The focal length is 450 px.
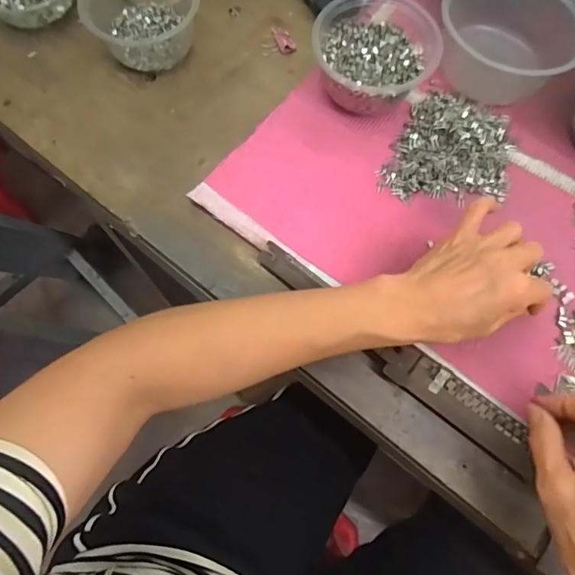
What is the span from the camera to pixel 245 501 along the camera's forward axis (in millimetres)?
526

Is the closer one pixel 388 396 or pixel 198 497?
pixel 388 396

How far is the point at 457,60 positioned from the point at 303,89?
15.4 cm

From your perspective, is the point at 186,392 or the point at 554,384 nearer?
the point at 186,392

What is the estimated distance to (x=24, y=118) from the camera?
17.50 inches

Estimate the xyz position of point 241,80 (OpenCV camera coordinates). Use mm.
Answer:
(-49, -222, 474)

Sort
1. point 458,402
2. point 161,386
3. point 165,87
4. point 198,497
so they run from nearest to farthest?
point 161,386 < point 458,402 < point 165,87 < point 198,497

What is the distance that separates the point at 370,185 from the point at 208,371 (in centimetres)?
23.4

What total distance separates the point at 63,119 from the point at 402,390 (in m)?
0.42

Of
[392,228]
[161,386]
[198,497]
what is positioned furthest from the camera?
[198,497]

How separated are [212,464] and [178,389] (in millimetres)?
257

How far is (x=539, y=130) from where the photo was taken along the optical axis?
0.45 meters

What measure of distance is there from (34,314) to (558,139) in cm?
116.0

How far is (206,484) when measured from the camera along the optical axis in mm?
522

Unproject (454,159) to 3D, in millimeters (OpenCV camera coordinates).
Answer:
(158, -122, 431)

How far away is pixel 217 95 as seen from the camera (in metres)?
0.47

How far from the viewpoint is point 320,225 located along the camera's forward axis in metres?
0.42

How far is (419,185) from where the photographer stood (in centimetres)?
42.2

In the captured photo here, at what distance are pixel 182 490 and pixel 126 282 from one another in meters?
0.57

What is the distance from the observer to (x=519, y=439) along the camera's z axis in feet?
1.17

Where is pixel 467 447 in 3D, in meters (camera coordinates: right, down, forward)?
(0.145, 0.128, 0.377)

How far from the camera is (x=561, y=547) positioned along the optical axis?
28.9 cm
